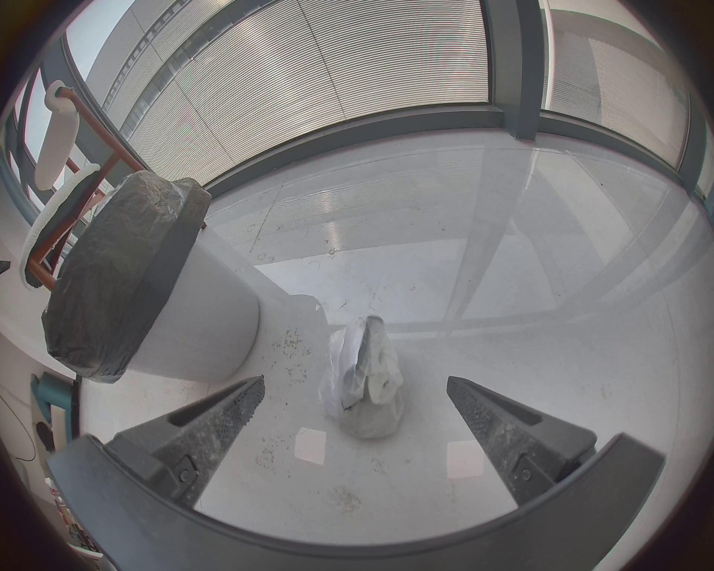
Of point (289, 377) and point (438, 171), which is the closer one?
point (289, 377)

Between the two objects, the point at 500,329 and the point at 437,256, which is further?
the point at 437,256

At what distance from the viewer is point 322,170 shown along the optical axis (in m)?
0.447

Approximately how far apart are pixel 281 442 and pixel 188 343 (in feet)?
0.494

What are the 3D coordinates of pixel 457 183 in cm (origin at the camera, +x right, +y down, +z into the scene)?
(17.8, -18.0, 28.8)

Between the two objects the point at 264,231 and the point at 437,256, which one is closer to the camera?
the point at 437,256

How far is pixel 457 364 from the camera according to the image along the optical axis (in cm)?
16.7

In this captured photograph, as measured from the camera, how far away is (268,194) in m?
0.475

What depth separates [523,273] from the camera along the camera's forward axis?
0.184m

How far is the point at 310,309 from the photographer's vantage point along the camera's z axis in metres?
0.251

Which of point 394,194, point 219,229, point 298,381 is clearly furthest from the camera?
point 219,229

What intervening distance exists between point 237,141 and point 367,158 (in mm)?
549

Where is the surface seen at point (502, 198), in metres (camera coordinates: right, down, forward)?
(0.232, -0.138, 0.243)

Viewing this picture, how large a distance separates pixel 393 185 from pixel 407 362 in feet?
0.998

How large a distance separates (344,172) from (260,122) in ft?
1.432

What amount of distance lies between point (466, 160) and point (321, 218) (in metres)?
0.317

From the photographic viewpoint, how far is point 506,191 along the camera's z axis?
248 mm

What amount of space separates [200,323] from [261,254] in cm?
20.3

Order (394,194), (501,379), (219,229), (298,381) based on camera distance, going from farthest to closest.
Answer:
(219,229) → (394,194) → (298,381) → (501,379)

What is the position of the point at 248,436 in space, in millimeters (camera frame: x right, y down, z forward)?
(-135, 189, 185)

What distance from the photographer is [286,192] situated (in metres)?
0.445

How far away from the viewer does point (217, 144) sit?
55.5cm

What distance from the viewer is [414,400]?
0.163 meters
